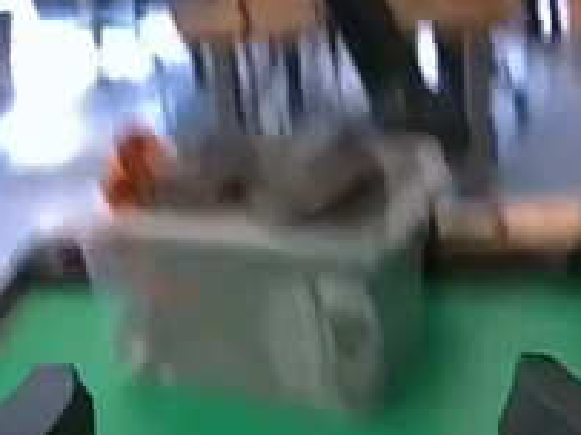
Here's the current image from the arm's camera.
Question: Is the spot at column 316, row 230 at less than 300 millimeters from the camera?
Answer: No.

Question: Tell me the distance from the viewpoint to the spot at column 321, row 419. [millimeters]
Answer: 687 millimeters.

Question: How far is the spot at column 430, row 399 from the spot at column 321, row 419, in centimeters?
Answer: 8.4 centimeters.

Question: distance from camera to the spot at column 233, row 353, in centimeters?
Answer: 69.9 centimeters.

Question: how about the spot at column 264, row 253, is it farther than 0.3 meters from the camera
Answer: Yes.

